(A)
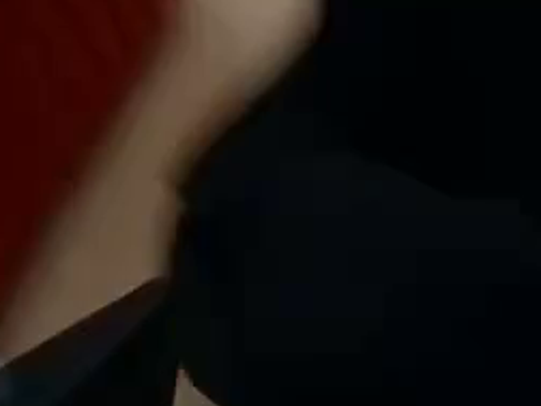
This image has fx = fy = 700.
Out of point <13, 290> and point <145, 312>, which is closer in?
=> Point <145, 312>
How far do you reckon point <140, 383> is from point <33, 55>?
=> About 35.0 centimeters
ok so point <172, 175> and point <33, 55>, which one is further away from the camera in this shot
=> Point <172, 175>
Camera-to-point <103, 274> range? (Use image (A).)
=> About 46.3 centimeters
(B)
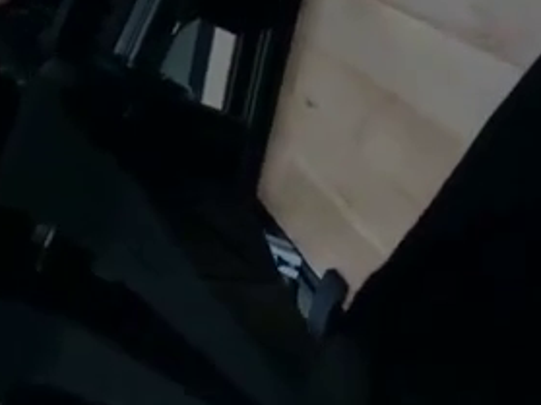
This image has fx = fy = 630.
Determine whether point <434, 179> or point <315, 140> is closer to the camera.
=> Point <434, 179>
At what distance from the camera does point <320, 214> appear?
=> About 47.5 centimeters
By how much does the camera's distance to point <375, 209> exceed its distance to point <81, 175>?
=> About 29.0 centimeters
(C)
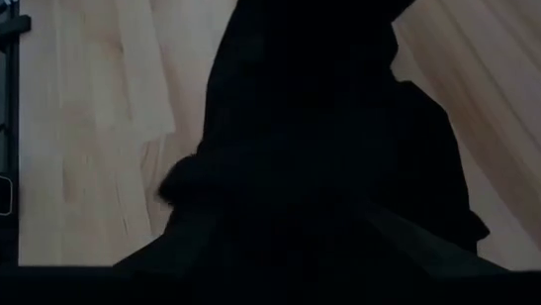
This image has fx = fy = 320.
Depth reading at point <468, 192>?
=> About 27.2 centimeters
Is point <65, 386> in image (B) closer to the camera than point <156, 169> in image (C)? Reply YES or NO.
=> YES
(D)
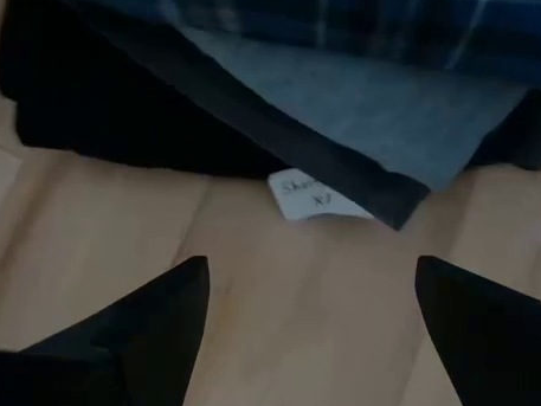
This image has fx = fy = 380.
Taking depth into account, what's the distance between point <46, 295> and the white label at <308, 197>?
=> About 14.1 centimeters
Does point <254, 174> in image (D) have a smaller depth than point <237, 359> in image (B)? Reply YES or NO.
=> NO
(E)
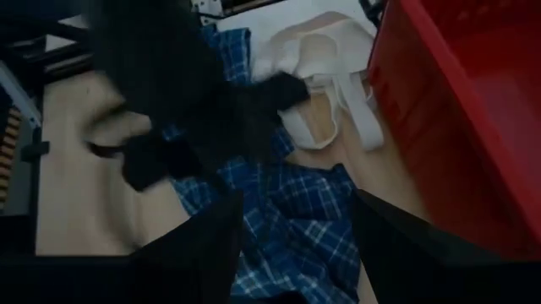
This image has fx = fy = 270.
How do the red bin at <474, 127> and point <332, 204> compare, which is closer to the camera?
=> The red bin at <474, 127>
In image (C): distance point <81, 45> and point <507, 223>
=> About 49.7 centimeters
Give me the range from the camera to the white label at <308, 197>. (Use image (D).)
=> About 20.6 centimeters
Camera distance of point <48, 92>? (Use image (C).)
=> About 38.4 centimeters
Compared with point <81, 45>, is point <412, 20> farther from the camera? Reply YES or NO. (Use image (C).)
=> NO
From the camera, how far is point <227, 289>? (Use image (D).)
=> About 20.0 centimeters
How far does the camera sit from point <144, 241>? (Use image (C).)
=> About 30.3 centimeters
